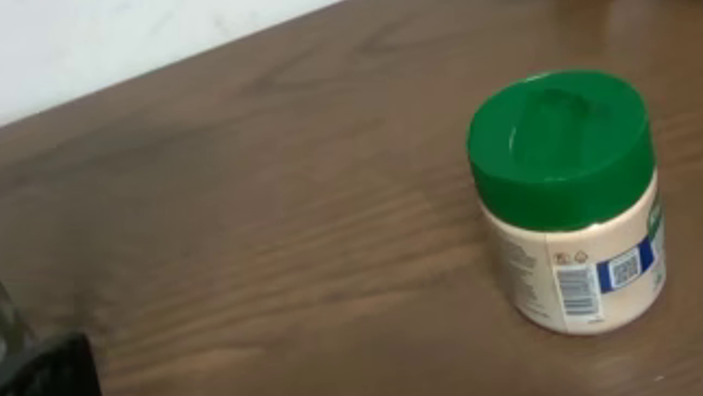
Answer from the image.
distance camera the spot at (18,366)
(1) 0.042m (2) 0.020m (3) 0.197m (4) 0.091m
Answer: 4
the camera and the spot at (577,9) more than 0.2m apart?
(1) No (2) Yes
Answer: 2
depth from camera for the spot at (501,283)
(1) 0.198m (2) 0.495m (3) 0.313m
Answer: 3
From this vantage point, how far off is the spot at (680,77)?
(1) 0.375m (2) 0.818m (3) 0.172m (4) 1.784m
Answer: 1
